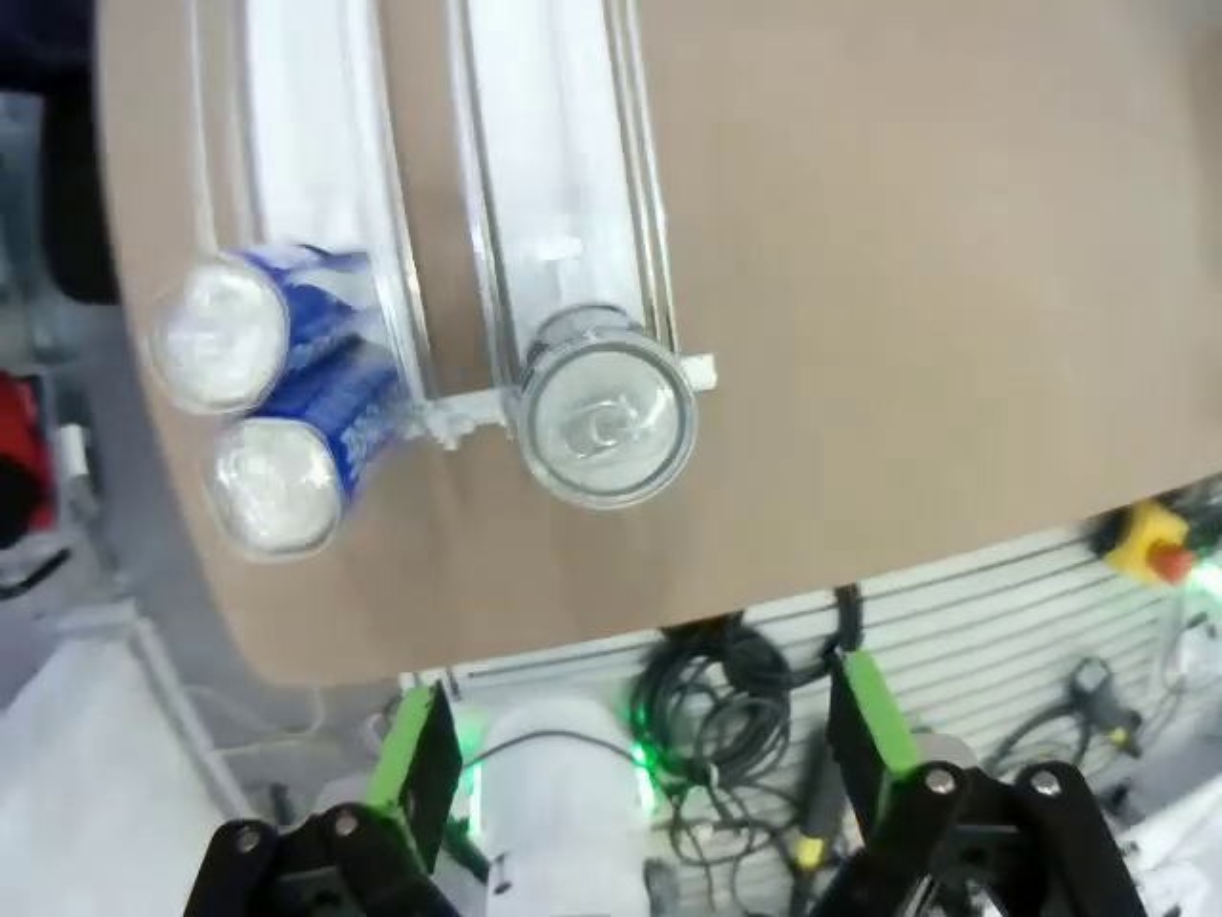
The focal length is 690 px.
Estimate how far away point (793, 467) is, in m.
0.379
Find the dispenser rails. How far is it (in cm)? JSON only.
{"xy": [554, 170], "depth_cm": 30.7}
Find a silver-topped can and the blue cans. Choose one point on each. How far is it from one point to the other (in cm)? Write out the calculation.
Silver-topped can: at (606, 409), depth ≈ 20.5 cm
Blue cans: at (247, 402), depth ≈ 19.5 cm
Gap across the image ≈ 11.4 cm
Depth gap = 20.5 - 19.5 = 1.0 cm
Distance = √(gap across the image² + depth gap²) = √(11.4² + 1.0²) = 11.4 cm
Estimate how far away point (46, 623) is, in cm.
130.0
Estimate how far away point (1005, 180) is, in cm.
33.4
